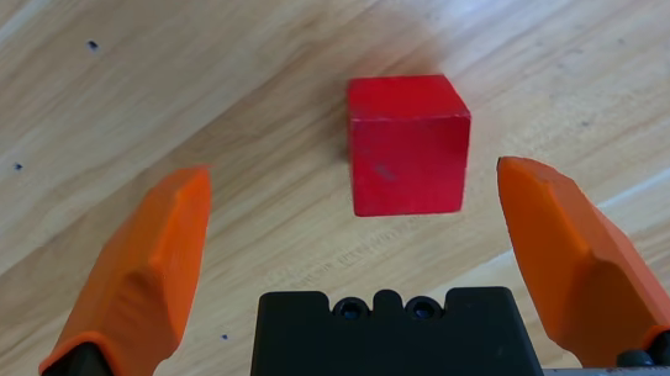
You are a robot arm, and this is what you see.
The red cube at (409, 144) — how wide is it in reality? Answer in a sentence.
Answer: The red cube at (409, 144) is approximately 4 centimeters in width.
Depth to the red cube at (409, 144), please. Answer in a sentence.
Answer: Seen from the camera, the red cube at (409, 144) lies at a depth of 17 centimeters.
